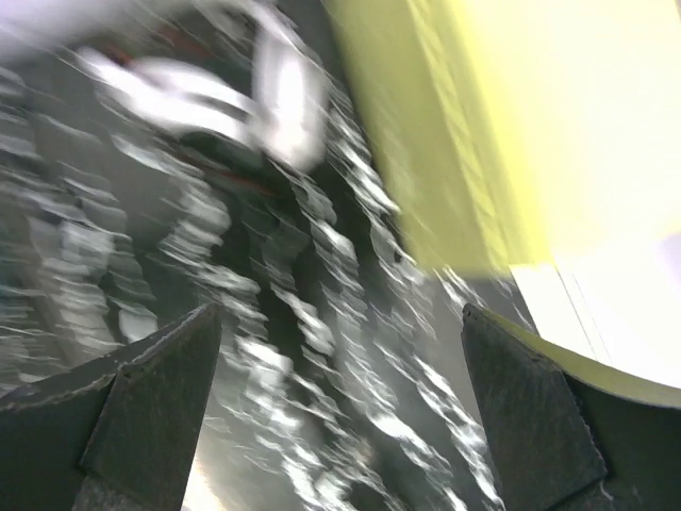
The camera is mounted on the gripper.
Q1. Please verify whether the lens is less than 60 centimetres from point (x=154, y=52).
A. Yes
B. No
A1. A

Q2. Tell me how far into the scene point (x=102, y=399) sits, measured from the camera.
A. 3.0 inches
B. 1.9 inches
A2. A

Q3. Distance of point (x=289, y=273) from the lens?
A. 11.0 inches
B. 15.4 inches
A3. B

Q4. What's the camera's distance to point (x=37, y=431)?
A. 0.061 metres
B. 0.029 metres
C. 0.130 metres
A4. A

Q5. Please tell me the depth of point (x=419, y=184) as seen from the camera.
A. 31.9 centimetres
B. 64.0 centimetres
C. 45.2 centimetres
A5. A

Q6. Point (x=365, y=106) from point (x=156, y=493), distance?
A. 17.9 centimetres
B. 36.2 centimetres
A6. B

